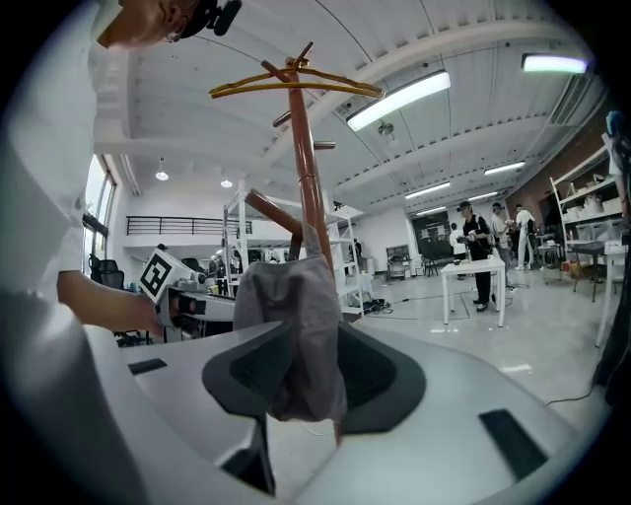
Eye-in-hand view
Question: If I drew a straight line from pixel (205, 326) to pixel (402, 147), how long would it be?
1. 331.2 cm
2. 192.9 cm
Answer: 1

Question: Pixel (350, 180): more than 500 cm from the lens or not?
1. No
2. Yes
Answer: 1

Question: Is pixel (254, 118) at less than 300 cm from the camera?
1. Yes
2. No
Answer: 1

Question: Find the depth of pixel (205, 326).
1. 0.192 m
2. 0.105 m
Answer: 1

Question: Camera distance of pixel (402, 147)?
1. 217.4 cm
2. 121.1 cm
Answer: 1

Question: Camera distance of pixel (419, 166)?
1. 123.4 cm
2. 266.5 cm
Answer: 2

